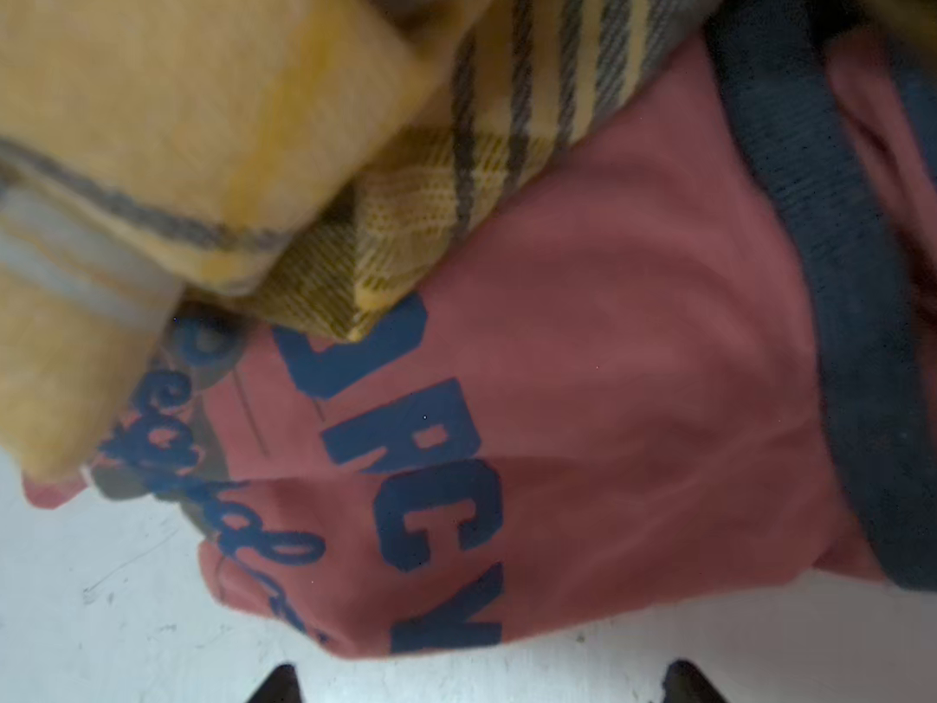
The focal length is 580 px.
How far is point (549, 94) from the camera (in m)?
0.086
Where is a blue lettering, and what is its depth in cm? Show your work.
Location: (433, 410)
Edges: (337, 463), (469, 414)
Size in pixels = sqrt((469 - 337)^2 + (463 - 414)^2) = 141 px
Real size ≈ 2.6 cm
Depth = focal length * real size / size in pixels = 580 * 2.6 / 141 = 10.7 cm
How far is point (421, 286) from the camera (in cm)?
10.2
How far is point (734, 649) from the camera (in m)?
0.135
